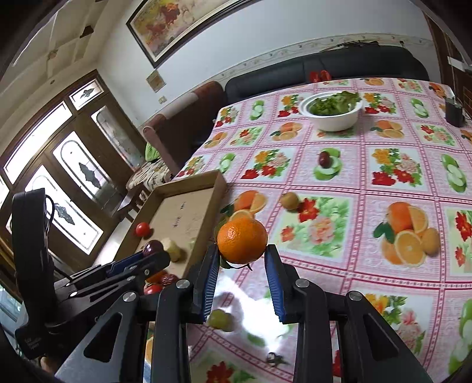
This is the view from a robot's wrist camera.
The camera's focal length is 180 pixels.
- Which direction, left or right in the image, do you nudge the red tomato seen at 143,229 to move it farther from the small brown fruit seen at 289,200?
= left
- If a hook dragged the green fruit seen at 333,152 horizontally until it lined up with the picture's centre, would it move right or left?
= left
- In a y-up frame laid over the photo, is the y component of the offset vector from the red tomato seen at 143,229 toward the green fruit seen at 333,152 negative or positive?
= positive
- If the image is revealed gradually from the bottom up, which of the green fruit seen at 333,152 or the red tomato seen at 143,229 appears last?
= the green fruit
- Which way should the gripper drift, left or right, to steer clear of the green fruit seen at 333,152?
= left
